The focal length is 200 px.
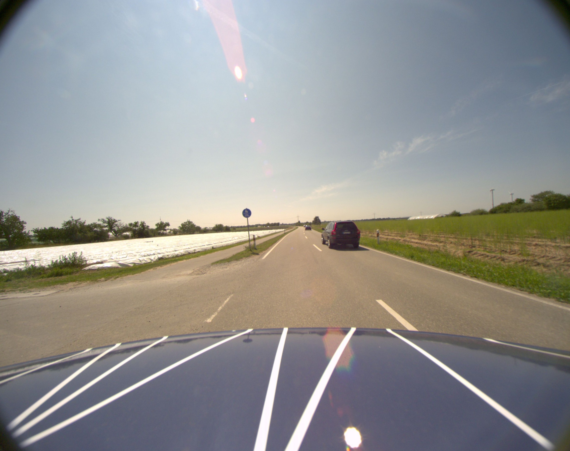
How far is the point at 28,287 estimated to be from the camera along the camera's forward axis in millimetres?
7551

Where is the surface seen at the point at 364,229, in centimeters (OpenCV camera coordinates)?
(382, 6, 972)

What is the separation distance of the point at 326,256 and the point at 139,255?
1709 cm

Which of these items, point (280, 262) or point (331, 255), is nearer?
point (280, 262)

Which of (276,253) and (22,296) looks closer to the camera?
(22,296)

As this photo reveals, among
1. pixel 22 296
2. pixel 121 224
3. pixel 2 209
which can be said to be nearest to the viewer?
pixel 22 296

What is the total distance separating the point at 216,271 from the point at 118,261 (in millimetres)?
10114

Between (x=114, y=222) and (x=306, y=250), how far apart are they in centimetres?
8851

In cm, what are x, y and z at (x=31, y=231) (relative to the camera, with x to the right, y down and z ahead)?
(-6303, 82, 4951)

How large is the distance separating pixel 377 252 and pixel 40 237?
80.7 metres

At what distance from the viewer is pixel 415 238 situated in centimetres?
1773

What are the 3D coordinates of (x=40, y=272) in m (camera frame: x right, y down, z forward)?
(-11.92, 2.18, 9.69)

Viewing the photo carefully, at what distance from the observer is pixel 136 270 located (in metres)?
9.89

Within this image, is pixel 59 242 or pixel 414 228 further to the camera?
pixel 59 242

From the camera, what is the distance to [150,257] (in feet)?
53.1

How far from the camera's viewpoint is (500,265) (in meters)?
8.04

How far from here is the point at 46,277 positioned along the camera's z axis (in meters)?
8.69

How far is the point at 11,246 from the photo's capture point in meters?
47.7

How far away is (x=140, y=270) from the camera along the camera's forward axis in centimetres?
998

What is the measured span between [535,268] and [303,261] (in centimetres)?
809

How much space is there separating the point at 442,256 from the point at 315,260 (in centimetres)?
577

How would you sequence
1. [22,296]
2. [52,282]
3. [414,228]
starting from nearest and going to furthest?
[22,296] → [52,282] → [414,228]

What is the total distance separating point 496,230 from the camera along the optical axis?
40.9 ft
